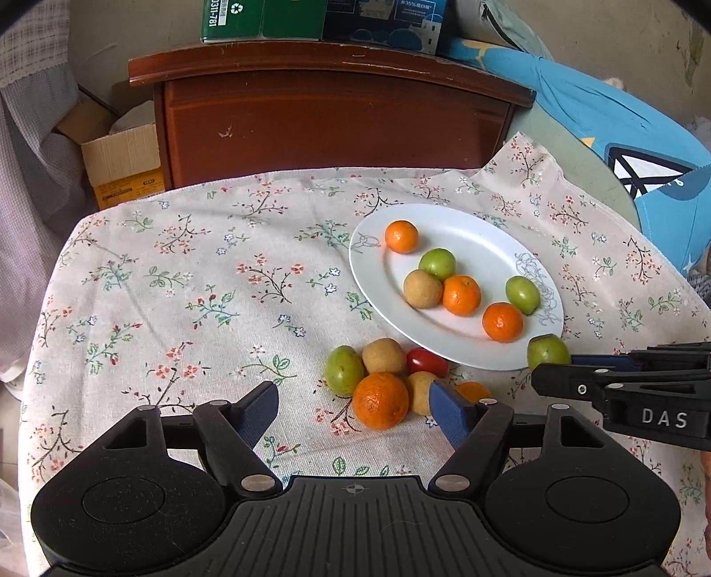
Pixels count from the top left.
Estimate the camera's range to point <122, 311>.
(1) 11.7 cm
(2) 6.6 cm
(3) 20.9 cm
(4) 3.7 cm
3
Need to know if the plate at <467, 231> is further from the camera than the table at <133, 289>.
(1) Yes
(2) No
1
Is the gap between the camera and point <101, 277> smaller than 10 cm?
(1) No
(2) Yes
1
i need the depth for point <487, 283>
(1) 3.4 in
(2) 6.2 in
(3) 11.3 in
3
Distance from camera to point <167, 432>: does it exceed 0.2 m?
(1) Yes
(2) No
2
